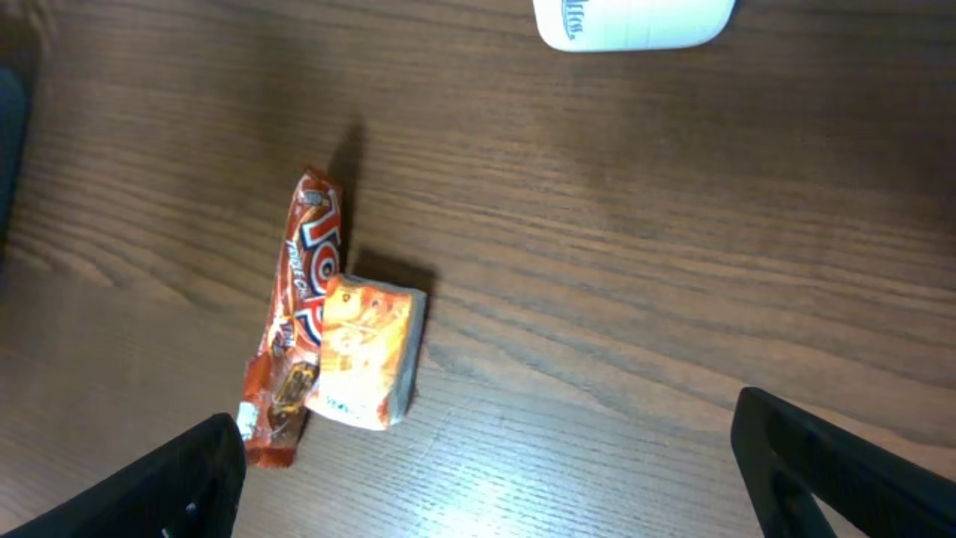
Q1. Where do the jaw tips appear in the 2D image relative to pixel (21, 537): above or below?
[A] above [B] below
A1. A

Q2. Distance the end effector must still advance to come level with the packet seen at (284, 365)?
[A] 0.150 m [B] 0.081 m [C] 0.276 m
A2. A

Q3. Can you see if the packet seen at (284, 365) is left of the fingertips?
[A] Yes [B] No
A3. A

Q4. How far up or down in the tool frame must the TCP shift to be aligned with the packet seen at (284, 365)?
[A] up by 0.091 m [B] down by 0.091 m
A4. B

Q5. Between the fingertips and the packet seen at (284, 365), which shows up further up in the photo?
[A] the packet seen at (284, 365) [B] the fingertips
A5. A

